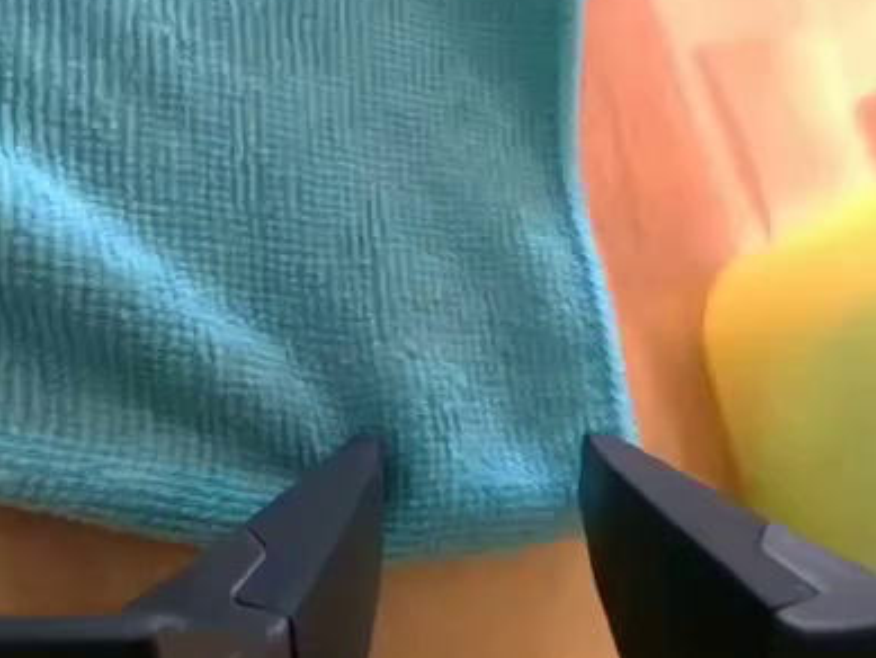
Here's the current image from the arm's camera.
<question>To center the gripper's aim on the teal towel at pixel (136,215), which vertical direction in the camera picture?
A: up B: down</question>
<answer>A</answer>
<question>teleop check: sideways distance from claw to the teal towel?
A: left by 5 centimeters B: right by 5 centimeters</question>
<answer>A</answer>
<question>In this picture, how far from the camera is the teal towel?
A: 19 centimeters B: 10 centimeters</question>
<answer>B</answer>
